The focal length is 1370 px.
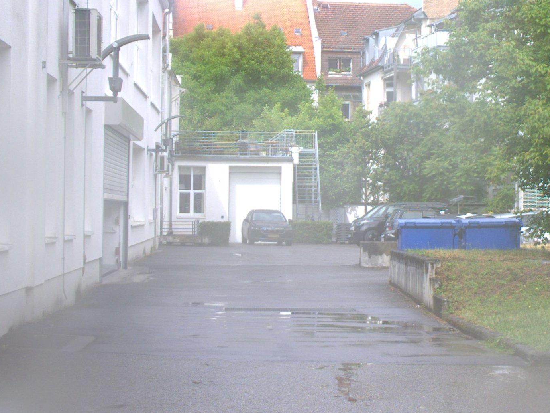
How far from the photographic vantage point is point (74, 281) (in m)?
20.5

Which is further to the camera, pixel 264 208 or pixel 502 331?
pixel 264 208

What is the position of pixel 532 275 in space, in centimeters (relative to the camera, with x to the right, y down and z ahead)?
(394, 105, 2082)

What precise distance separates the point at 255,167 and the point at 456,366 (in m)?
51.2

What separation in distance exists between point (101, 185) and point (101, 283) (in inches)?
71.2

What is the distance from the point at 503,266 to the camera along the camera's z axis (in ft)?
70.7

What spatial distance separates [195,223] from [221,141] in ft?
21.7

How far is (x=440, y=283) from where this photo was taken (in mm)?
21641

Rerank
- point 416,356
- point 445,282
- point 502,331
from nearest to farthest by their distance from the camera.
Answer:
point 416,356, point 502,331, point 445,282

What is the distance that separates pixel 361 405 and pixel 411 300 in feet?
43.6

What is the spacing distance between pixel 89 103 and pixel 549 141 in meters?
7.40

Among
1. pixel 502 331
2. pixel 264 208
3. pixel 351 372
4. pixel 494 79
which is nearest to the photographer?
pixel 351 372

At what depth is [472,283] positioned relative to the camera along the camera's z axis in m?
21.2

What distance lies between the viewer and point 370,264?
113 ft

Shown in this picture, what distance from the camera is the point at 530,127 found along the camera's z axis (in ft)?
73.9

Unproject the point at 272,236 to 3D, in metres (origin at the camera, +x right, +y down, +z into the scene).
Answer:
(-0.10, 1.23, 56.56)

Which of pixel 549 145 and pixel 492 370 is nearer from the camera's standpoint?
pixel 492 370

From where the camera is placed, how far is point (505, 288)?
20.5 metres

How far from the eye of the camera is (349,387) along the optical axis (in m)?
11.4

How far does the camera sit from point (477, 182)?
221ft

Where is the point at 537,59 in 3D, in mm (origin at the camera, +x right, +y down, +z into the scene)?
(4186, -2329, 21654)

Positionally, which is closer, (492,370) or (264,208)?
(492,370)

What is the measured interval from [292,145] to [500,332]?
59.1 meters
